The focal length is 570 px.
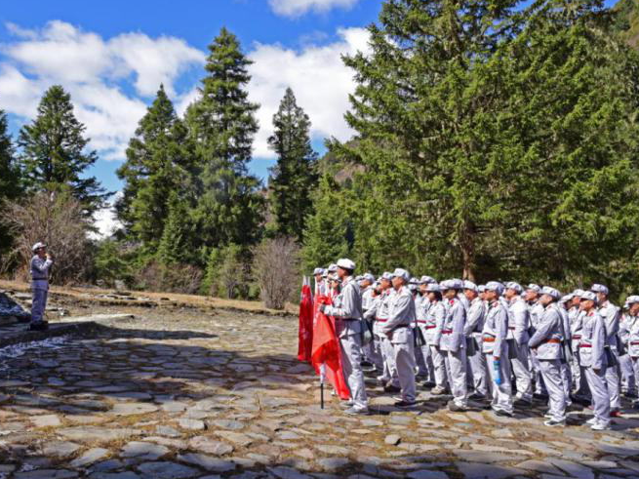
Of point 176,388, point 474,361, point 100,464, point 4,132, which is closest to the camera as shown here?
point 100,464

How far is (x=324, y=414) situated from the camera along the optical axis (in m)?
6.95

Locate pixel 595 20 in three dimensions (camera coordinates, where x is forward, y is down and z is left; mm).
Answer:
(27595, -10441, -13131)

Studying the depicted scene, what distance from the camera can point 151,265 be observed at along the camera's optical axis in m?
35.1

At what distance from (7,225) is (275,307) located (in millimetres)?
13635

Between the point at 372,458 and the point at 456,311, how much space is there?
13.2 ft

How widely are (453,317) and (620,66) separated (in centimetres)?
3323

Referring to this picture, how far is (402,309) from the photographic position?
26.7 feet

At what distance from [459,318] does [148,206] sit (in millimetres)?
38669

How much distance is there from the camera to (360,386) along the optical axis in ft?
23.8

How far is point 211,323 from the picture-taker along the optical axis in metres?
17.7

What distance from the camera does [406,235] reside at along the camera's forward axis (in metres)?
17.8

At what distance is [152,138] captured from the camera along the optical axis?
158ft

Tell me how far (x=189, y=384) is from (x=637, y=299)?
8328 millimetres

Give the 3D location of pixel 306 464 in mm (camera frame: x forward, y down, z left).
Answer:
(4891, 1908, 114)

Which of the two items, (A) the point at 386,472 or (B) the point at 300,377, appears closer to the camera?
(A) the point at 386,472

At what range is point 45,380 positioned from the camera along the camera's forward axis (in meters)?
7.14

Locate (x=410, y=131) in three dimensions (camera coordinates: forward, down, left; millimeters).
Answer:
(18781, -3567, -2963)

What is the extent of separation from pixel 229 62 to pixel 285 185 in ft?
38.0

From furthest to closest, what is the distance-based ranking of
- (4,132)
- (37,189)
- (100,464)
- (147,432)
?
(37,189), (4,132), (147,432), (100,464)

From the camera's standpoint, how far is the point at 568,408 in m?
9.44

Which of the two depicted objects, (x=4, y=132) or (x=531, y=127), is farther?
(x=4, y=132)

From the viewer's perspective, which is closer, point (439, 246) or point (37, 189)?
point (439, 246)
